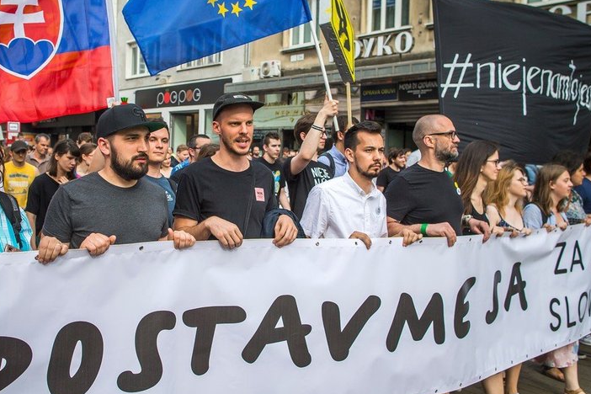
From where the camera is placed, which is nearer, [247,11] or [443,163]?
[443,163]

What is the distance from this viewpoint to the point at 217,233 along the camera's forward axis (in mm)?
2595

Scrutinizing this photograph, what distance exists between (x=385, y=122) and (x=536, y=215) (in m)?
10.3

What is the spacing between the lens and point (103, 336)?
7.65 feet

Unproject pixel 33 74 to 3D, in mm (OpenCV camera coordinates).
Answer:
(-1832, -856, 3807)

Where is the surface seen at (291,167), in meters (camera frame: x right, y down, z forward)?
(-0.03, -0.23, 4.44)

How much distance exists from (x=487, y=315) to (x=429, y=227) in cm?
79

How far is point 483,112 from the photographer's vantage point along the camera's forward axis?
15.6 feet

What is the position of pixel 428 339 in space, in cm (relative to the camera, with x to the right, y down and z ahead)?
(75, 81, 333)

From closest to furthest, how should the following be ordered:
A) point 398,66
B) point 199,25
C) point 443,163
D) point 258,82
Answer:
point 443,163 < point 199,25 < point 398,66 < point 258,82

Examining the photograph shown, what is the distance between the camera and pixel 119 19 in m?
25.5

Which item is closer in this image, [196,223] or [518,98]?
[196,223]

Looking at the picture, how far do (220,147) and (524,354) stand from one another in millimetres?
2547

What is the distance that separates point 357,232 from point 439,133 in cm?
107

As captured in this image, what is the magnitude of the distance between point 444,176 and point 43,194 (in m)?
3.68

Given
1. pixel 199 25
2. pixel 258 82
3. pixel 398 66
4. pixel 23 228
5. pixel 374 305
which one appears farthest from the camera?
pixel 258 82

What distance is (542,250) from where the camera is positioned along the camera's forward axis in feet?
14.0

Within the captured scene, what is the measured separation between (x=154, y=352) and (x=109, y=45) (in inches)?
98.1

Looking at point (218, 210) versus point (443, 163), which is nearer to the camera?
point (218, 210)

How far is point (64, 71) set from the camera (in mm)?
3948

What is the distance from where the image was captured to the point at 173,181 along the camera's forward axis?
470 centimetres

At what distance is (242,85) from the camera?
1743cm

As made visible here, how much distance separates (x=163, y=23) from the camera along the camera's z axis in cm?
466
